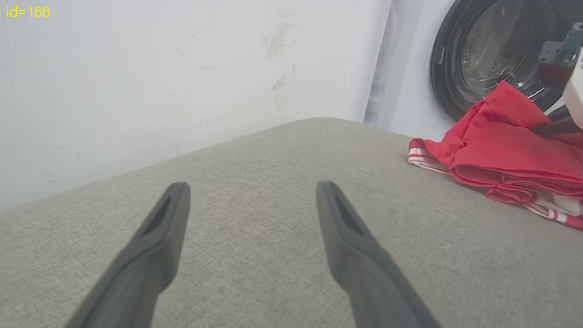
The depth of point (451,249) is twenty-six centimetres.
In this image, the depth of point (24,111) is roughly thirty-six centimetres.
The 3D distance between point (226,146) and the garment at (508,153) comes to thirty-one centimetres.
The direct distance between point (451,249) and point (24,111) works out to forty-eight centimetres.
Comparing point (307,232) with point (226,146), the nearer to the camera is point (307,232).
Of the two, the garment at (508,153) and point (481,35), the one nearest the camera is the garment at (508,153).
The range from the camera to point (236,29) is fifty-nine centimetres.
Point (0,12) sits thirty-two centimetres from the camera.
